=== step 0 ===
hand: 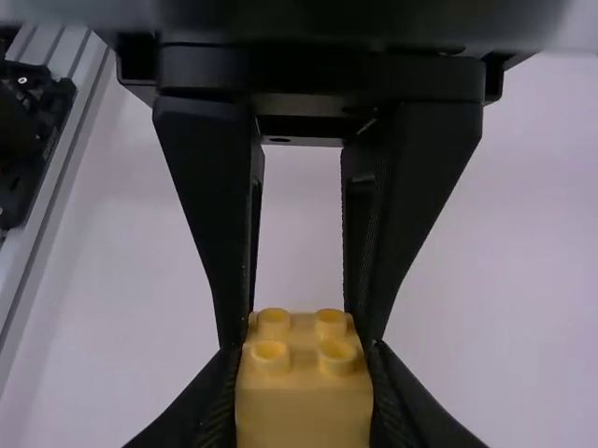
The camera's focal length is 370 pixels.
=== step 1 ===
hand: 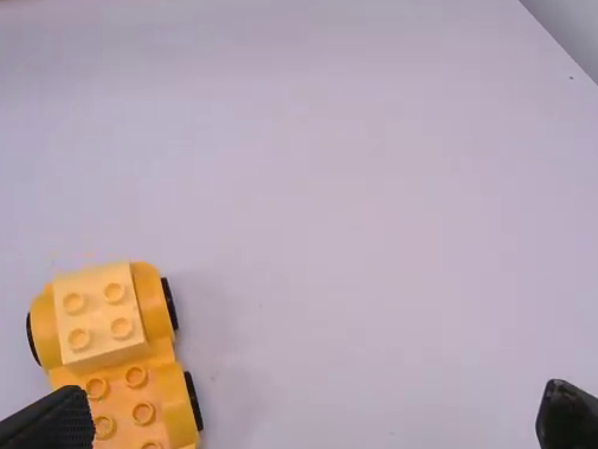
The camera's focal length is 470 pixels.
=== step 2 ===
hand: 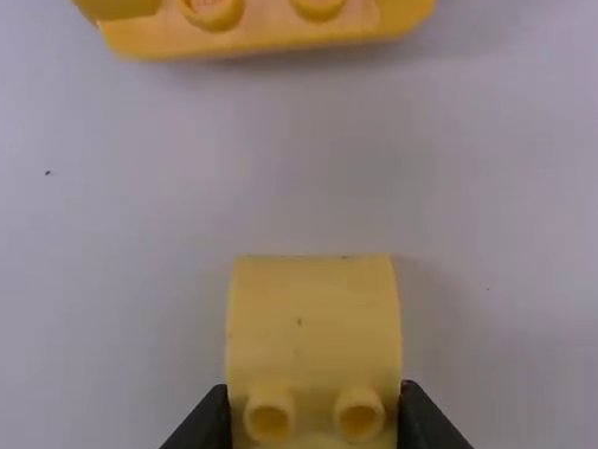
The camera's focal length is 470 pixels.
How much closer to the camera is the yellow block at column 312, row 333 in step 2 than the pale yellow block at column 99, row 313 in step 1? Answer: 0.110 metres
